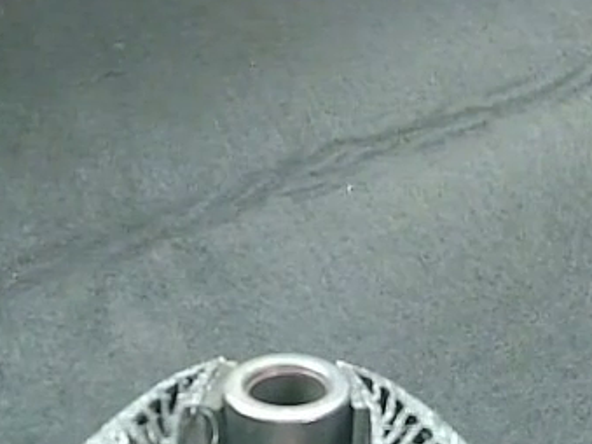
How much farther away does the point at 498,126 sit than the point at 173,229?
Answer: I'd say 44 millimeters.
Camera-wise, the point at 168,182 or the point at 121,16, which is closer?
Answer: The point at 168,182, by the look of it.
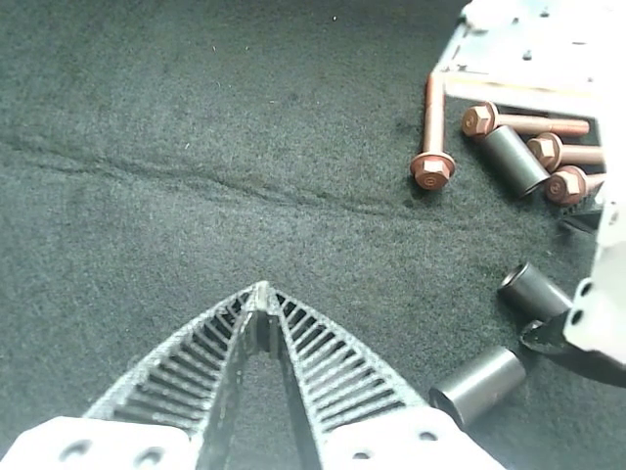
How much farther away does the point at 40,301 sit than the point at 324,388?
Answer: I'd say 75 millimeters.
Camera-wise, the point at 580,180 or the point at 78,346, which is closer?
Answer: The point at 78,346, by the look of it.
